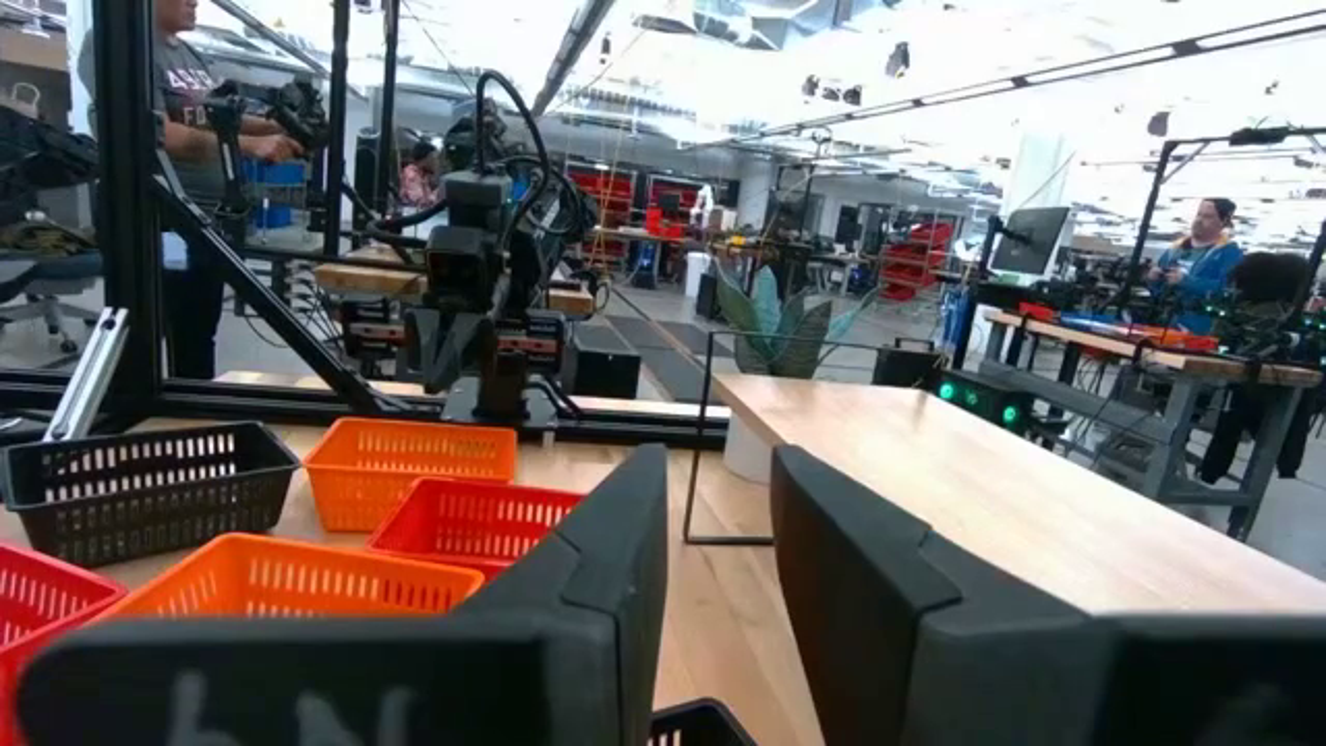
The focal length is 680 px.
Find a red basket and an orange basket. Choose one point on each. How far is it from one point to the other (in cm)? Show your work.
Red basket: at (52, 593), depth ~ 33.3 cm
Orange basket: at (353, 483), depth ~ 52.5 cm
Gap in the image plane ~ 6.8 cm
Depth gap = 52.5 - 33.3 = 19.2 cm
Distance = sqrt(gap in the image plane**2 + depth gap**2) = sqrt(6.8**2 + 19.2**2) = 20.4 cm
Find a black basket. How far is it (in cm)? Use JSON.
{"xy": [117, 498], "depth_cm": 42.7}
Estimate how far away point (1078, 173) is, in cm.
375.9
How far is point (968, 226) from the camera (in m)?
4.077
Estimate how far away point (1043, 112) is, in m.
3.838
